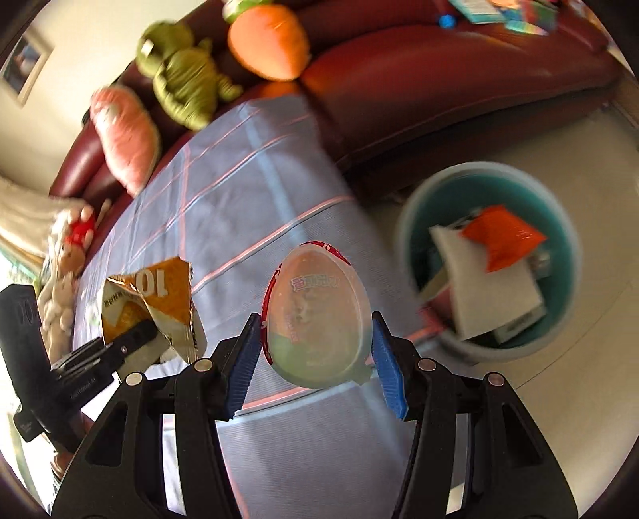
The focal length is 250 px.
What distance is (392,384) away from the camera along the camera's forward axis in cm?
7.2

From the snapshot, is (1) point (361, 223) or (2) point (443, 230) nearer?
(1) point (361, 223)

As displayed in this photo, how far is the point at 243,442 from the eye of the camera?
0.17m

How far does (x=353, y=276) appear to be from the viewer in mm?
120

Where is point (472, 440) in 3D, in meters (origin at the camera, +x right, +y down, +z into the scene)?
(0.049, 0.057, 0.049)

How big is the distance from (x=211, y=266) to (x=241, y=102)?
64.4 centimetres

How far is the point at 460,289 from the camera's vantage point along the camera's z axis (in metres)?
0.23

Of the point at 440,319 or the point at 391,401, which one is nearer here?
the point at 391,401

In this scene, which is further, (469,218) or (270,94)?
(270,94)

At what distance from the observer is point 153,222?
1.331 ft

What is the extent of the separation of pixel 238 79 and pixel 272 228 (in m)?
0.77

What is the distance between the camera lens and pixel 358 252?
8.01 inches

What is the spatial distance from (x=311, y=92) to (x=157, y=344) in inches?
25.16

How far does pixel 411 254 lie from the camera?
26.0 cm

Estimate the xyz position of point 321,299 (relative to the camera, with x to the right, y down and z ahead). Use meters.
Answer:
(0.003, 0.020, 0.117)

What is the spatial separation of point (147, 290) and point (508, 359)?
0.30 m

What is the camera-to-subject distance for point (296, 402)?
0.17m

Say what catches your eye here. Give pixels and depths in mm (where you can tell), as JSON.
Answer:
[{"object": "teal bin", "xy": [424, 224], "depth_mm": 285}, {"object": "orange packet", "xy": [502, 236], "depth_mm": 220}, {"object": "checked table", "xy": [247, 192], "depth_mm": 301}, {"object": "egg-shaped clear plastic shell", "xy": [315, 315]}]
